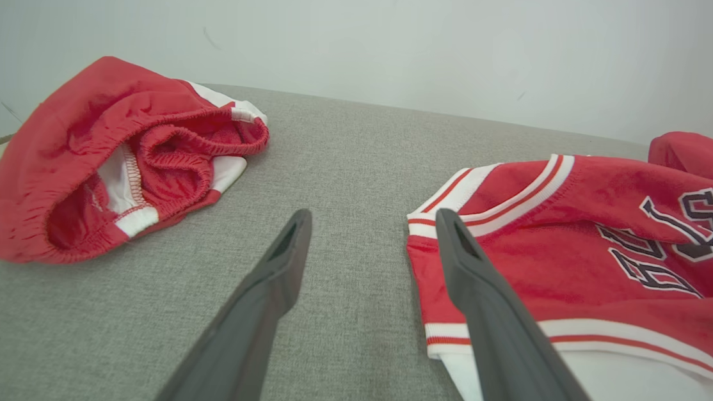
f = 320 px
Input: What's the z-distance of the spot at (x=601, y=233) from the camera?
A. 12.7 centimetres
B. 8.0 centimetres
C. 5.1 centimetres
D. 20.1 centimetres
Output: D
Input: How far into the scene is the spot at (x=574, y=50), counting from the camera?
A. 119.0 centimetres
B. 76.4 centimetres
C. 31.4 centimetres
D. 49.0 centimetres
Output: D
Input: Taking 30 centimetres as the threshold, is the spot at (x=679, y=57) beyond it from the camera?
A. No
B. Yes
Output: B
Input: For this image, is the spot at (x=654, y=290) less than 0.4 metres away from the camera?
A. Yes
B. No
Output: A
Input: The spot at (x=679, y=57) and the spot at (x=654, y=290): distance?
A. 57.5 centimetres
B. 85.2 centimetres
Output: A
